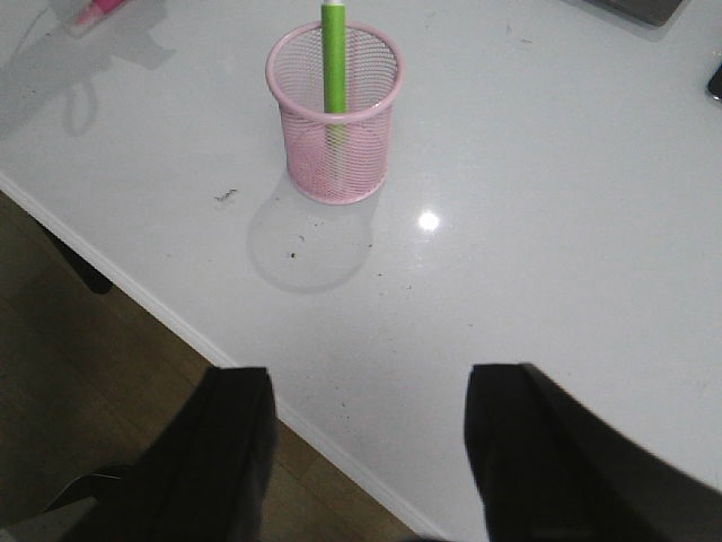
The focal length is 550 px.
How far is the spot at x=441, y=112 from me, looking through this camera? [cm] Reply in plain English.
Measured from the camera, the spot at x=441, y=112 is 47.5 cm away.
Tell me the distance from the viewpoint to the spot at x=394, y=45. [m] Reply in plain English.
The spot at x=394, y=45 is at a depth of 0.368 m.
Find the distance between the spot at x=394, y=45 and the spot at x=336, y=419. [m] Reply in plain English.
The actual distance between the spot at x=394, y=45 and the spot at x=336, y=419 is close to 0.245 m.
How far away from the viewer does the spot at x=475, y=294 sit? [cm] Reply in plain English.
The distance between the lens and the spot at x=475, y=294 is 39.4 cm.
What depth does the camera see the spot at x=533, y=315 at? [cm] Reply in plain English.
Looking through the camera, the spot at x=533, y=315 is about 38.8 cm away.
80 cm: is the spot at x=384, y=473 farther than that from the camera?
No
